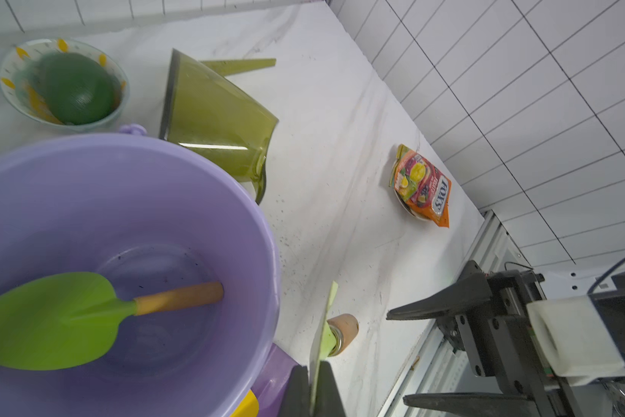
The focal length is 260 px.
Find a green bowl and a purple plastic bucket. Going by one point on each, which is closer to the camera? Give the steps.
Green bowl: at (16, 73), depth ≈ 28.4 cm
Purple plastic bucket: at (123, 206), depth ≈ 24.3 cm
Depths: 24.3 < 28.4
Closer: purple plastic bucket
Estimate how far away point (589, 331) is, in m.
0.136
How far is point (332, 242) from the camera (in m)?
0.455
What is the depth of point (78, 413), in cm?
19.0
